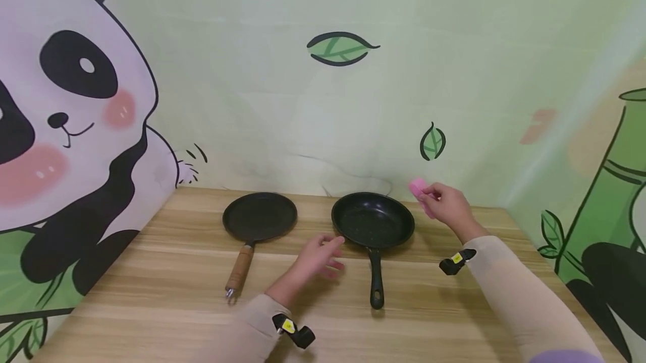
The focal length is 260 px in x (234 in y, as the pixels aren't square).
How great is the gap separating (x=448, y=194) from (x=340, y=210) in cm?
29.1

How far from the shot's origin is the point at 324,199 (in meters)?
0.789

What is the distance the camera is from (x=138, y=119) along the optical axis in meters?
0.583

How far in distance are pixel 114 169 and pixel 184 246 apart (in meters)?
0.233

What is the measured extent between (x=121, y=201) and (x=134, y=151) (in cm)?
12.6

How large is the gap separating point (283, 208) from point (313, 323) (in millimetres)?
333

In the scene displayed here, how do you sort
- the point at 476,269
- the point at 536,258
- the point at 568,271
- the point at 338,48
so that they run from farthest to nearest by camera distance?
1. the point at 536,258
2. the point at 568,271
3. the point at 338,48
4. the point at 476,269

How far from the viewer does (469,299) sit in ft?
1.782

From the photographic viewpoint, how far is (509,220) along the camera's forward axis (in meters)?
0.756

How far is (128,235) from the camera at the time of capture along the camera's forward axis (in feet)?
2.028

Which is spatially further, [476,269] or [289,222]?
[289,222]

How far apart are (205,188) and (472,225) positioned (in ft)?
2.350

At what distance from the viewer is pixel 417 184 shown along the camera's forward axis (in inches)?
24.46

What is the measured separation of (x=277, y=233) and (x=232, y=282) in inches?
6.82

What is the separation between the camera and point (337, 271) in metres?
0.557

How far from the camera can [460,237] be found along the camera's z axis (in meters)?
0.503

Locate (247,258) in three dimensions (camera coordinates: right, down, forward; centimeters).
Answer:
(-17.2, 18.6, 56.7)

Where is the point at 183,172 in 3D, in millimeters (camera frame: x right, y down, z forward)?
(-420, -29, 764)

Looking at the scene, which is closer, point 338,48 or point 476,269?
point 476,269

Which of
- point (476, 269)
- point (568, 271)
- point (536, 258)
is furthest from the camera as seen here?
point (536, 258)

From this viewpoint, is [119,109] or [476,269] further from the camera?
[119,109]

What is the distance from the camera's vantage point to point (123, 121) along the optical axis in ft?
1.758

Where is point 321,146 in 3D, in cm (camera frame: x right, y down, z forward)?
(-1.4, -10.1, 68.7)
